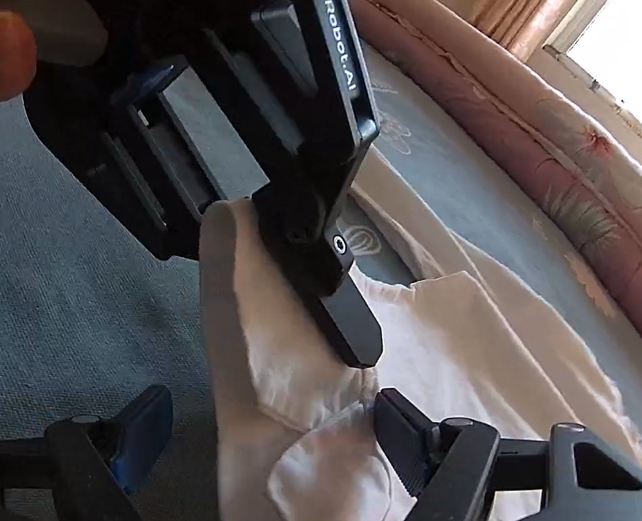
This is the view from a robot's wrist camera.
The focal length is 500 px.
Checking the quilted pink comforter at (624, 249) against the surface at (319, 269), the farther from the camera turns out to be the quilted pink comforter at (624, 249).
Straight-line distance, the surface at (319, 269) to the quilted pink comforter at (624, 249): 84.4 cm.
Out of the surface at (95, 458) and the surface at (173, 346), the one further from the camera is the surface at (173, 346).
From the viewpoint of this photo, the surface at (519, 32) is 213.1 cm away.
